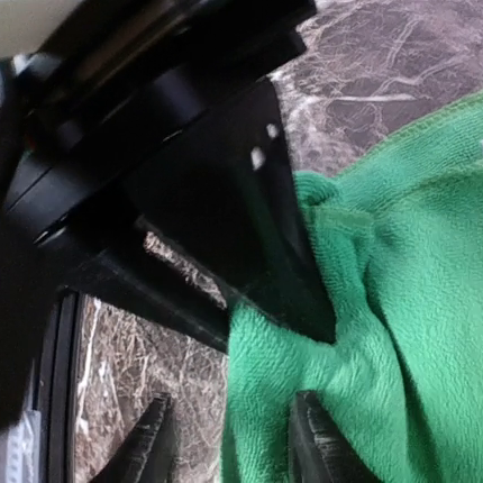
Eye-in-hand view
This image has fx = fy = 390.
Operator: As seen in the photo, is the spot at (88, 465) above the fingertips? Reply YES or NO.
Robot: NO
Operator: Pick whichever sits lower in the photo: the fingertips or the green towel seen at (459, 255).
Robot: the fingertips
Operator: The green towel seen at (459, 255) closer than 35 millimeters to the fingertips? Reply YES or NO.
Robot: NO
